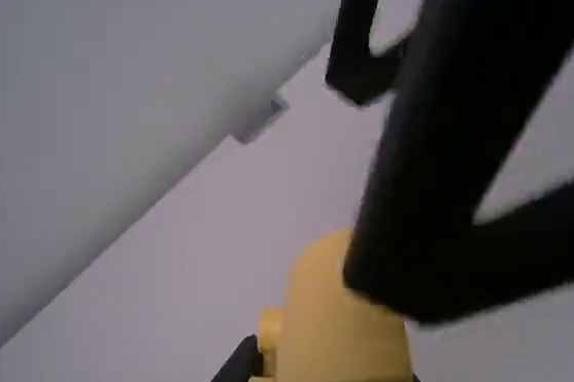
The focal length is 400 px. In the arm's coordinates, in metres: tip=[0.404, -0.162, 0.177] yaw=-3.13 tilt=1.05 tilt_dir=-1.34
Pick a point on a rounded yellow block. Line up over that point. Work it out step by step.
Rounded yellow block: at (344, 354)
Spot straight below the gripper: (314, 355)
Error right in the picture ≈ 0.019 m
Error up in the picture ≈ -0.008 m
Picture right, in the arm's axes = (cos(yaw), sin(yaw)) = (cos(-3.13), sin(-3.13)) = (-1.000, -0.012)
Picture up, in the arm's axes = (-sin(yaw), cos(yaw)) = (0.012, -1.000)
Move = error right × picture right + error up × picture up = 0.019 × (-1.000, -0.012) + (-0.008) × (0.012, -1.000) = (-0.019, 0.008) m
Goal = tip + move = (0.404, -0.162) + (-0.019, 0.008) = (0.385, -0.154) m
Length of the move = √((-0.019)² + 0.008²) = 0.021 m
Lined up before moving (within 0.02 m)? 0.021 ≥ 0.02, so no
